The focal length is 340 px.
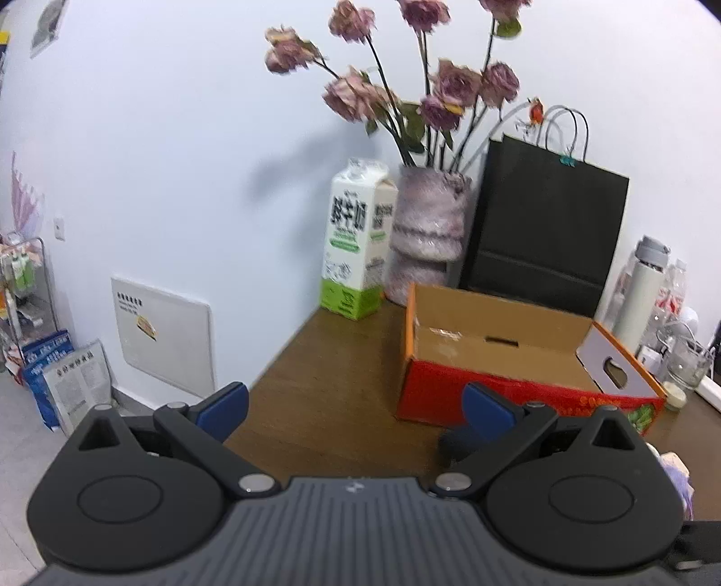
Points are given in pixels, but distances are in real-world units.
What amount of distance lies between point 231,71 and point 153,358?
0.853 metres

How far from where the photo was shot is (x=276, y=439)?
0.862 feet

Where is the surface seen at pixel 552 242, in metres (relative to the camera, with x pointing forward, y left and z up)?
(0.480, -0.319, 0.099)

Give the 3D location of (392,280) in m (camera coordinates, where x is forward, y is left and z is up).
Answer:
(0.581, -0.060, 0.039)

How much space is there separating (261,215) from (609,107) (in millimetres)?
777

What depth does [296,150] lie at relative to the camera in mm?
625

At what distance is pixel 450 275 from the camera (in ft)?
2.127

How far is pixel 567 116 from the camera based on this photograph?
0.480 m

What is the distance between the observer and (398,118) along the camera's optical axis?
45.4cm

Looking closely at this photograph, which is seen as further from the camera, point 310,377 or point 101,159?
point 101,159

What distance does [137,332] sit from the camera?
899 mm

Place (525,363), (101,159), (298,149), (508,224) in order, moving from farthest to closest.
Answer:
(101,159) > (298,149) > (508,224) > (525,363)

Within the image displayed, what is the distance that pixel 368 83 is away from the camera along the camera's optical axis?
37.3cm

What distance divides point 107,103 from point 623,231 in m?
1.373

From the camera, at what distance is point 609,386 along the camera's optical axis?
365 millimetres

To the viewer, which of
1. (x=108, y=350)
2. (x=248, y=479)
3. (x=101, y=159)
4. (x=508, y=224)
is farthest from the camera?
(x=108, y=350)

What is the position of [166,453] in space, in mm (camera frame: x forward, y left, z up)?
(80, 56, -44)

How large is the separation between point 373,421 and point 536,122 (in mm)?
402

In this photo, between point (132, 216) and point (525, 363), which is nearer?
point (525, 363)

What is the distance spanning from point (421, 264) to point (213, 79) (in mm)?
627

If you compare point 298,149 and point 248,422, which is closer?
point 248,422

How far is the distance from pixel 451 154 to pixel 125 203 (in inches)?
33.51

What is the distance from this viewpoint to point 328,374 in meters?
0.363
